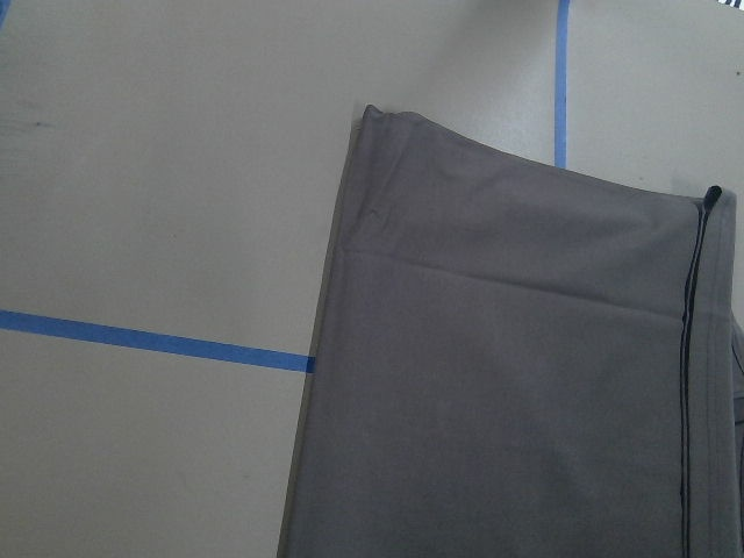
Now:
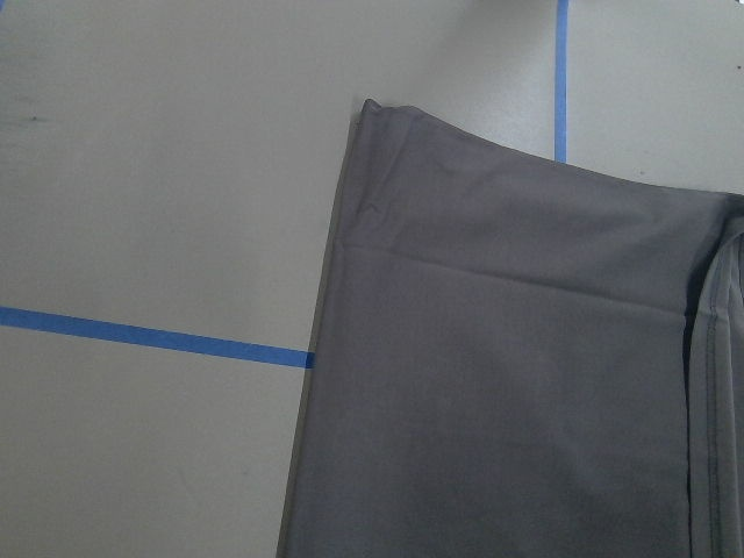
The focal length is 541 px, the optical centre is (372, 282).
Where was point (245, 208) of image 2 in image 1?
[247, 213]
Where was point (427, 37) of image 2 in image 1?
[428, 43]
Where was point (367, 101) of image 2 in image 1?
[368, 107]
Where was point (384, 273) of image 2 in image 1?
[384, 278]
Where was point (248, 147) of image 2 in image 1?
[249, 152]
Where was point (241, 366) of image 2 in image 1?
[242, 370]
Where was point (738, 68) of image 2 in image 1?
[738, 73]
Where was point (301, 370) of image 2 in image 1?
[302, 374]
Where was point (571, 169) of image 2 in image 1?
[570, 174]
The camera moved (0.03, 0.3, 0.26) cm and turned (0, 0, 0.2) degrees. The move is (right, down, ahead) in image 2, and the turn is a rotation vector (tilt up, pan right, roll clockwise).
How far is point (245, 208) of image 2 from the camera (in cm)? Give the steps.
In image 1: (247, 213)
Lens distortion: small
Corrected for the turn = (247, 213) rotated by (0, 0, -0.2) degrees = (247, 213)
Shift in y = 213 - 208 = 5 px, too small to triangulate
Estimated depth ≈ 34.4 cm
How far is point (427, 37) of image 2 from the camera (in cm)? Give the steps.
In image 1: (428, 43)
Lens distortion: small
Corrected for the turn = (428, 43) rotated by (0, 0, -0.2) degrees = (427, 43)
Shift in y = 43 - 37 = 6 px, too small to triangulate
Estimated depth ≈ 41.3 cm
